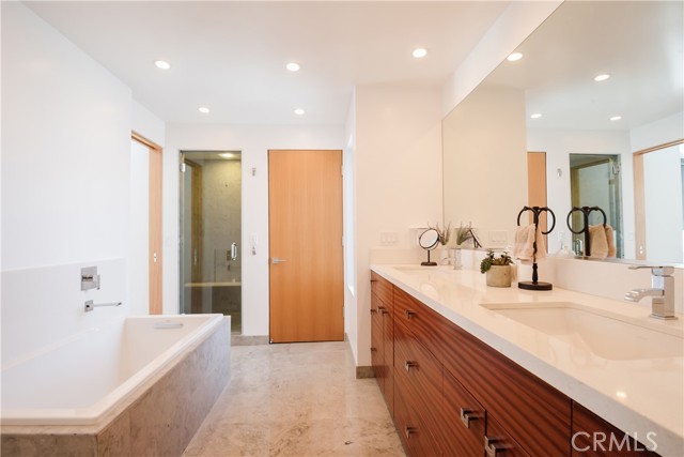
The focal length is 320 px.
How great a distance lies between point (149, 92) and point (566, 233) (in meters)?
3.16

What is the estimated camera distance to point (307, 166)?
11.5 ft

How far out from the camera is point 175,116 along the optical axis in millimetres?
3242

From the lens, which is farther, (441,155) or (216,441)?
(441,155)

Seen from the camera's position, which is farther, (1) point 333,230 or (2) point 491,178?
(1) point 333,230

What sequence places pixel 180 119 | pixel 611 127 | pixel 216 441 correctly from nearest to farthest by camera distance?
1. pixel 611 127
2. pixel 216 441
3. pixel 180 119

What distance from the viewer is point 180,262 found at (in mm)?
3488

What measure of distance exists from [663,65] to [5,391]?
113 inches

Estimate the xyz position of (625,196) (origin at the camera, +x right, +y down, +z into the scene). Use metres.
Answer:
(0.99, -0.11, 1.11)

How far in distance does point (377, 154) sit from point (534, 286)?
155 cm

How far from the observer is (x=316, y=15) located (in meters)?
1.75

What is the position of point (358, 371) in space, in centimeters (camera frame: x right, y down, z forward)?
(13, 115, 255)

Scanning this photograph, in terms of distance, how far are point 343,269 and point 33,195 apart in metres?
2.56

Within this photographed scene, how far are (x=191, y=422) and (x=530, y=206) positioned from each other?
216 cm

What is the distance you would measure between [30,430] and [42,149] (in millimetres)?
1467

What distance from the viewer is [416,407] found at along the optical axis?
1362 millimetres

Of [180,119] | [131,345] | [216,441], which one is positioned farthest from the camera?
[180,119]

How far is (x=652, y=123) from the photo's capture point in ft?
3.32

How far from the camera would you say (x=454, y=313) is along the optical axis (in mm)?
965

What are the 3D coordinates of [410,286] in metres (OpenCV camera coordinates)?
(0.32, 0.26, 1.45)

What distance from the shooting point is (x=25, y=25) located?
1.66 meters

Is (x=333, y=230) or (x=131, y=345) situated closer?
(x=131, y=345)

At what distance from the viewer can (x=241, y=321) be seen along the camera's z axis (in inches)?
137
